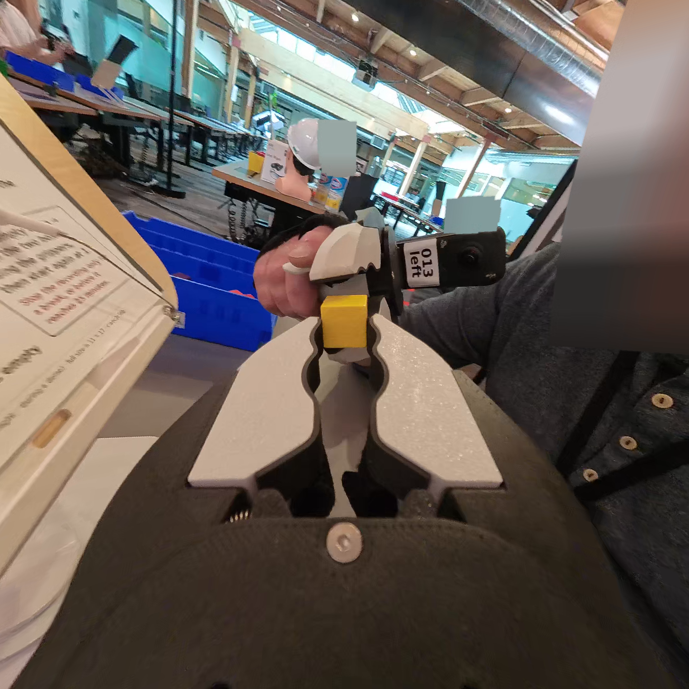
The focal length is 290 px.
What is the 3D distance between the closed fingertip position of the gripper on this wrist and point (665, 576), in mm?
317

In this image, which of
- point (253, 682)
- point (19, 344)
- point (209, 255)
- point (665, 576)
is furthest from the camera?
point (209, 255)

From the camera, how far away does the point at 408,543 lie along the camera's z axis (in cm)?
4.9

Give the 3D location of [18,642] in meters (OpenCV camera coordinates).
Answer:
(-0.194, 0.178, 0.172)

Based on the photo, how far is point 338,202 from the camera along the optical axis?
66.98 inches

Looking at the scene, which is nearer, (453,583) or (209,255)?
(453,583)

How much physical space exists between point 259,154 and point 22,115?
218.1 cm

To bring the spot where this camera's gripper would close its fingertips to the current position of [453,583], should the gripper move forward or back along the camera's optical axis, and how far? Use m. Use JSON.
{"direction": "back", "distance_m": 0.099}

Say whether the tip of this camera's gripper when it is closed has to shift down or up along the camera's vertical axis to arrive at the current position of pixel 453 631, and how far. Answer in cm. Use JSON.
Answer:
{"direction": "down", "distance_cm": 5.0}

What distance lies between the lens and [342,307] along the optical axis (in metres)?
0.125

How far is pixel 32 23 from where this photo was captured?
8.632 feet

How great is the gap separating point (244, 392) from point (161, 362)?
1.252 feet

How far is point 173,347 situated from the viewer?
426mm

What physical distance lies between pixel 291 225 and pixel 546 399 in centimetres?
175.1

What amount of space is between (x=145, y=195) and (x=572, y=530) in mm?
4201

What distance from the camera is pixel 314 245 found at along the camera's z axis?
0.174 m

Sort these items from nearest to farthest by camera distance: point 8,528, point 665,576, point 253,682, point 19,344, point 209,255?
point 253,682 → point 8,528 → point 19,344 → point 665,576 → point 209,255

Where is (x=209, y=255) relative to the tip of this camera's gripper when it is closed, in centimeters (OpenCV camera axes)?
(-26.8, -16.6, 42.8)

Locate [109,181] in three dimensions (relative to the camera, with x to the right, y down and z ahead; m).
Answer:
(-2.542, -1.766, 3.129)

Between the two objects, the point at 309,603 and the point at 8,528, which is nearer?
the point at 309,603

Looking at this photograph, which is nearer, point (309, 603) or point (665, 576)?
point (309, 603)

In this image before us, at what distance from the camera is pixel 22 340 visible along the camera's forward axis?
0.421 ft

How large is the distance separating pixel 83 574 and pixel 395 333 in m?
0.099

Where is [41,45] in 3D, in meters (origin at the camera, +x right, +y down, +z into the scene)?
(-2.325, -2.295, 2.221)

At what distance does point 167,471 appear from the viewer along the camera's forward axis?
0.210 ft

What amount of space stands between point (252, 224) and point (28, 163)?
11.832ft

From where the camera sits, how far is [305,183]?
5.381 feet
